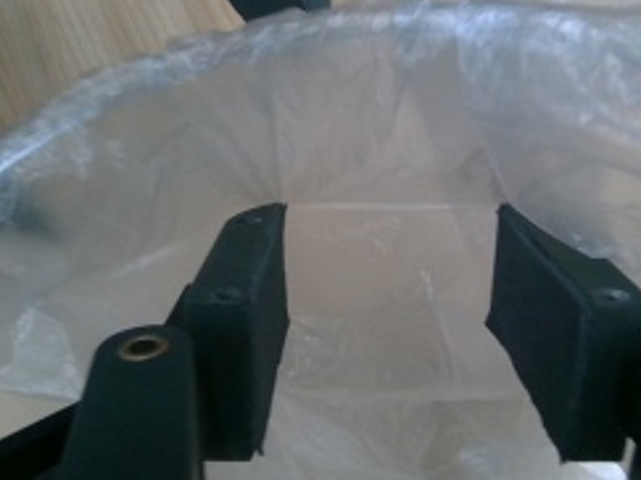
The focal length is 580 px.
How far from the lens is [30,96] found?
26.3 centimetres

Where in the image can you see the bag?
(407, 294)

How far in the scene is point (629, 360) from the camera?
70mm

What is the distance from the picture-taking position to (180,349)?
0.223 ft

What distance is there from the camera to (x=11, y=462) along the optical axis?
0.063m

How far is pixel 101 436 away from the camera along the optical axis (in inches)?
2.18

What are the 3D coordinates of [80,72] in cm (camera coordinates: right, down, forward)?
(-10.9, -7.6, 26.1)

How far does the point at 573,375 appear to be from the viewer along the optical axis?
0.238 feet

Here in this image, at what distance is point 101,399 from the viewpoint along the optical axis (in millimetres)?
60

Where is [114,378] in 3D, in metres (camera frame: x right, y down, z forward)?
(-0.022, 0.015, 0.064)

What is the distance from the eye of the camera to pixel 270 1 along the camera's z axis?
0.110m
